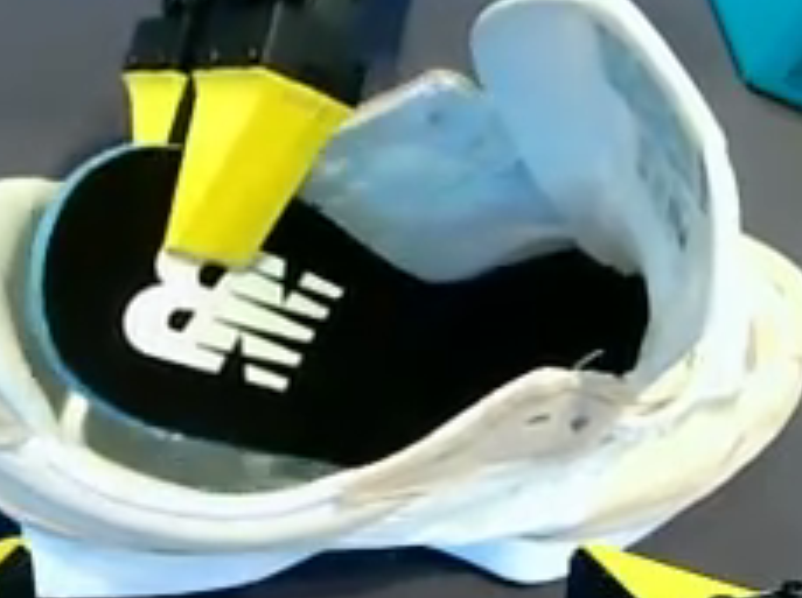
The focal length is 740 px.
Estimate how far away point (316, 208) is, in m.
0.176
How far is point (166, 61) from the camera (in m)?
0.150
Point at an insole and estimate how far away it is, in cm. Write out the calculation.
Position in the image: (320, 354)
Edges: (297, 456), (353, 239)
Size in the image = √((353 − 297)² + (456 − 239)²) = 224 px
True size ≈ 5.4 cm
Distance = focal length × true size / size in the image = 740 × 5.4 / 224 = 17.8 cm
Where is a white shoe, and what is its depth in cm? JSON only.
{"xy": [586, 141], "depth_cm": 14.1}
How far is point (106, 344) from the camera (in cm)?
13.8
